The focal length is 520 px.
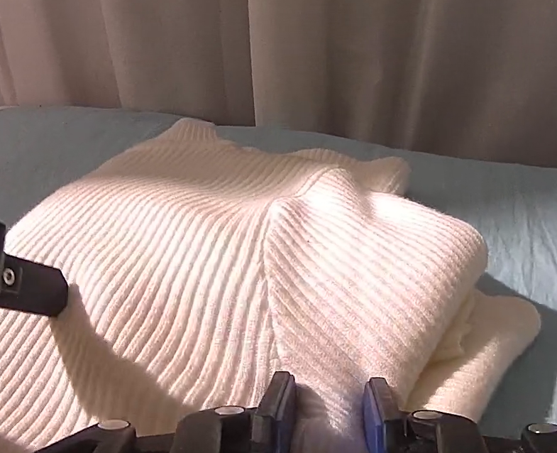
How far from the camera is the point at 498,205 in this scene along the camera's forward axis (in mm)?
299

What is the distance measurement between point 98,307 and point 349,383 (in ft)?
0.307

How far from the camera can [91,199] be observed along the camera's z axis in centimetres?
23.7

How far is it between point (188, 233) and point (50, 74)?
1.616ft

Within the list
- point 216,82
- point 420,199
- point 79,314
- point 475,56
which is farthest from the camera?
point 216,82

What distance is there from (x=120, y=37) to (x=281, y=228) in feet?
1.298

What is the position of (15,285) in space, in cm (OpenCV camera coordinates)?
(-8.3, 1.7, 15.1)

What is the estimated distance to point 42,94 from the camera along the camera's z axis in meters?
0.601

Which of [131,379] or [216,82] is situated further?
[216,82]

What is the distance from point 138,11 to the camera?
0.485 meters

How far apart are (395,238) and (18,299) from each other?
0.449 feet

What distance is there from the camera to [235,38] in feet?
1.552

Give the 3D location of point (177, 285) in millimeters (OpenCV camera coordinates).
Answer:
(-36, 20, 184)

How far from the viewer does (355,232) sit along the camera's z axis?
20.4 centimetres

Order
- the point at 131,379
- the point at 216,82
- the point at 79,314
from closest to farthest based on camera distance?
the point at 131,379 → the point at 79,314 → the point at 216,82

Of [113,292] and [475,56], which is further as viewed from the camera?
[475,56]

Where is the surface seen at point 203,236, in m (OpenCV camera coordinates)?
(-0.029, 0.004, 0.203)

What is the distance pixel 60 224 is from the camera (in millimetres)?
222

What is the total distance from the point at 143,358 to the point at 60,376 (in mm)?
32

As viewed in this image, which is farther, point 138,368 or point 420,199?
point 420,199

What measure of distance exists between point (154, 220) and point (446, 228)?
11.9cm

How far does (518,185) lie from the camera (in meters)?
0.319

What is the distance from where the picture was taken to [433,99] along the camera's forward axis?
1.455 ft
